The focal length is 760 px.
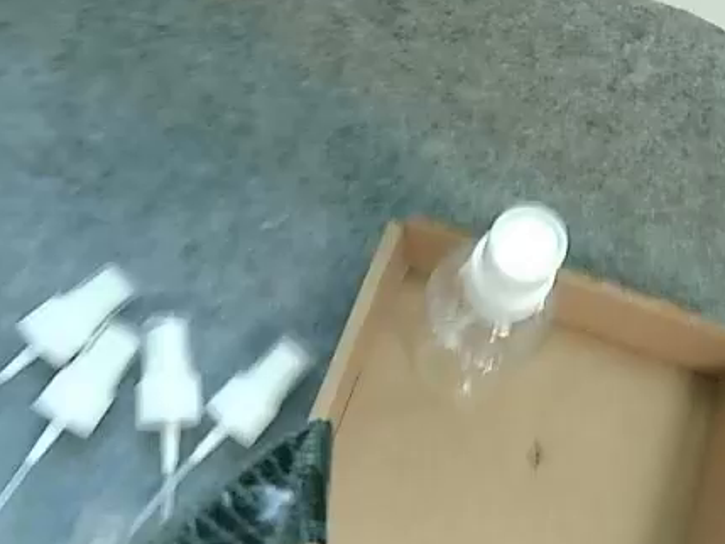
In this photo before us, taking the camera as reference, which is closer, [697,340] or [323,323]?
[697,340]

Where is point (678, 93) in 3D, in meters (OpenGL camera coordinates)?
(0.143, 0.081, -0.342)

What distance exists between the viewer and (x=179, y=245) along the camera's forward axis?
12.67 inches

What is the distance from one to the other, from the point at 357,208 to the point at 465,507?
13.1 cm

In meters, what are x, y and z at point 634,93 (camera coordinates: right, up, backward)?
(0.123, 0.081, -0.343)

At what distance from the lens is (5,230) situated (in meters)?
0.324

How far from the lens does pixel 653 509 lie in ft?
0.934

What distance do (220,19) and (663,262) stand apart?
8.87 inches

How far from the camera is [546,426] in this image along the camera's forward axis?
29.6cm

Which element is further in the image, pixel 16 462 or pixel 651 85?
pixel 651 85

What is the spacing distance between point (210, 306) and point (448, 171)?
117 millimetres

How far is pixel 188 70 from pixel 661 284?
0.227 metres

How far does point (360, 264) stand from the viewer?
31.9 cm

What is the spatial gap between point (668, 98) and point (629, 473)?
0.169 m

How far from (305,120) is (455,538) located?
187 mm

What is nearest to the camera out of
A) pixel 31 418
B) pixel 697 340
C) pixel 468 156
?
pixel 697 340

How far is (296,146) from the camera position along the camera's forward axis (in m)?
0.336

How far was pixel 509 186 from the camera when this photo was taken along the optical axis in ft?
1.082

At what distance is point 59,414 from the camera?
0.283 metres

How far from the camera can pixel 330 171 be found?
13.10 inches

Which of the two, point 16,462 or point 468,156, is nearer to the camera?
point 16,462

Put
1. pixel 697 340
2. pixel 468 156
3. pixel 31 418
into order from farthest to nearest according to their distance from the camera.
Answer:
pixel 468 156 > pixel 31 418 > pixel 697 340

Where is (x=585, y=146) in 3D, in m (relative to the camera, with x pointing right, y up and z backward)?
(0.099, 0.056, -0.336)
